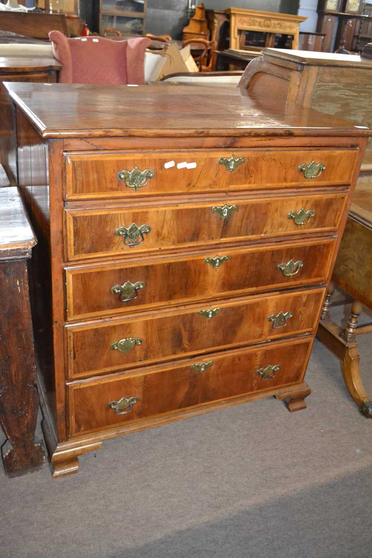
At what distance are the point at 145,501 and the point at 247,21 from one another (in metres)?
10.2

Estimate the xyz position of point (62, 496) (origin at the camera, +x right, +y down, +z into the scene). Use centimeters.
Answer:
(-46, 81, 174)

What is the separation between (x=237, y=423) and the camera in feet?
7.07

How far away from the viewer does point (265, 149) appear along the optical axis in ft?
5.01

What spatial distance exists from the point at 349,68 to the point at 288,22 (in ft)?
30.7

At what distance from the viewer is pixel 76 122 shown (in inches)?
50.6

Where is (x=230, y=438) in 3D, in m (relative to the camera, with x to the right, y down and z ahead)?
(0.19, 0.71, 2.07)

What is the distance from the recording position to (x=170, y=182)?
1429 mm

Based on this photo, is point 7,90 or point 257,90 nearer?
point 7,90

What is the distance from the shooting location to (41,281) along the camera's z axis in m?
1.63

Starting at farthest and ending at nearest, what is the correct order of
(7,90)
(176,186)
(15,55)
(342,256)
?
1. (15,55)
2. (342,256)
3. (7,90)
4. (176,186)

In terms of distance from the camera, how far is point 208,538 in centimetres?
165

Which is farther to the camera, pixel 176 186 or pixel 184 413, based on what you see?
pixel 184 413

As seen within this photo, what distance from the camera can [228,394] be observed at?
2.03 meters

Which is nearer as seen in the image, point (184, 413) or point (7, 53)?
point (184, 413)

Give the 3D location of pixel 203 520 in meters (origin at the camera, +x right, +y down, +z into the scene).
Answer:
(0.06, 0.88, 1.71)

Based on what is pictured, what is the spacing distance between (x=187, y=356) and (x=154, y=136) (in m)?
0.87

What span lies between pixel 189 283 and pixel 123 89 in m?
0.93

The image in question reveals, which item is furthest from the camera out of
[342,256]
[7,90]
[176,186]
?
[342,256]

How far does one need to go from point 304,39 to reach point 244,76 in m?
9.61

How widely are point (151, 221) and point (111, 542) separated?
1104 mm

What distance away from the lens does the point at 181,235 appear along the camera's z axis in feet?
5.06

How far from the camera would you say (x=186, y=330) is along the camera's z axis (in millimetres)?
1750
